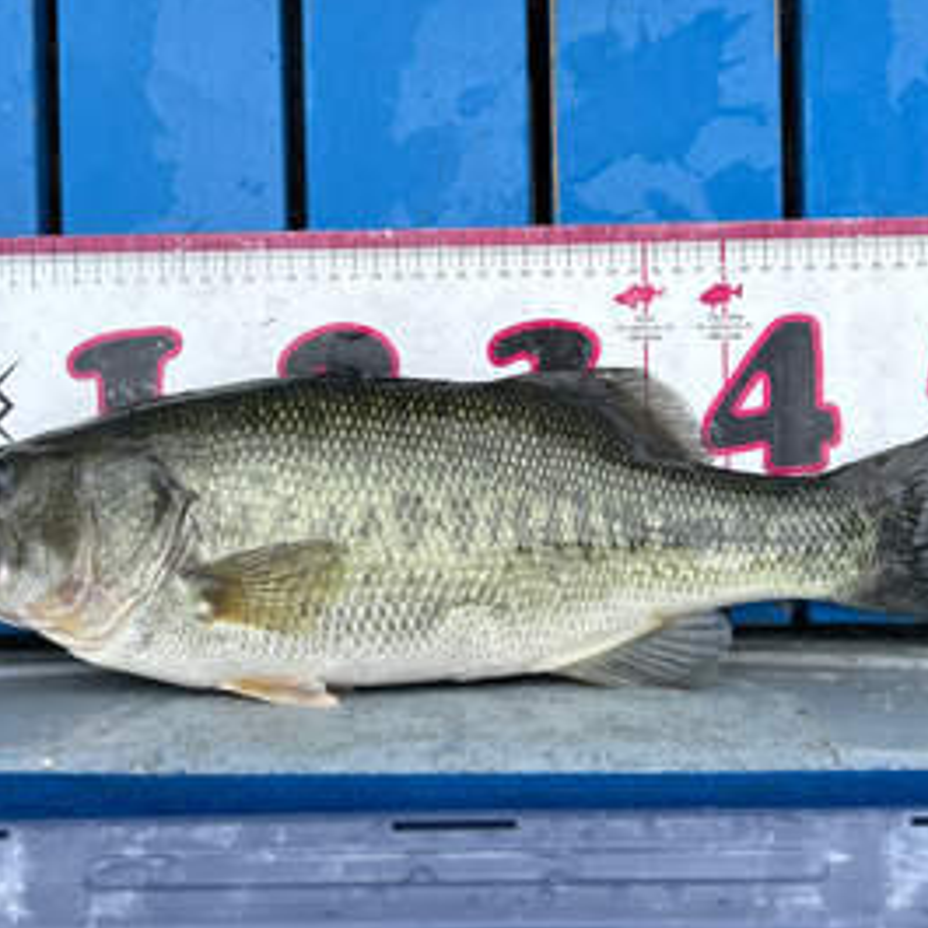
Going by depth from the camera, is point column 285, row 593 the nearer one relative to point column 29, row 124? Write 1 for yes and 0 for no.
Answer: 1
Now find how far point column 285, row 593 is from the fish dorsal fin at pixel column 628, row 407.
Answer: 0.177 m
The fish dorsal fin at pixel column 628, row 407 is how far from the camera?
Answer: 0.617 m
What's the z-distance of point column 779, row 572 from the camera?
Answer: 0.594 m
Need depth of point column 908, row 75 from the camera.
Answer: 0.683 m
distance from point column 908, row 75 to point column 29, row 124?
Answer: 0.458 m
